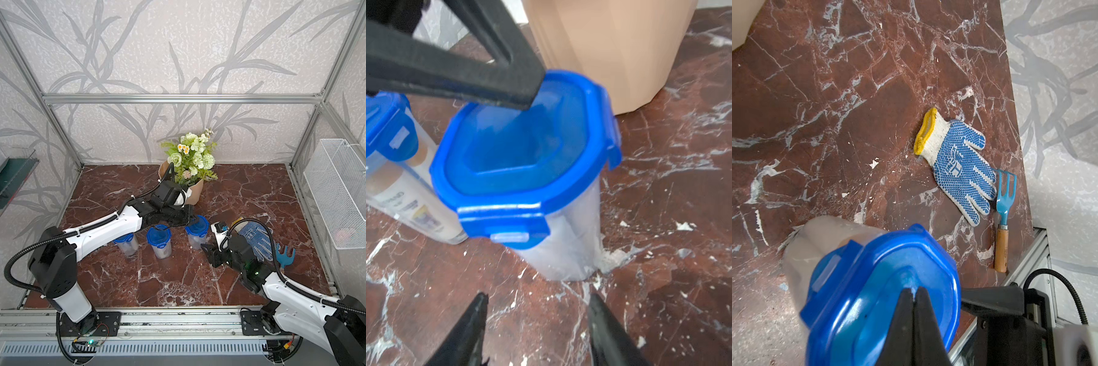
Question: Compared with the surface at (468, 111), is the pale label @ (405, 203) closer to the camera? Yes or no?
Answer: No.

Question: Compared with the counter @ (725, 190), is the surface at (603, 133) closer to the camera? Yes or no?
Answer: Yes.

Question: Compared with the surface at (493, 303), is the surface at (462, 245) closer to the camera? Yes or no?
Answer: No.

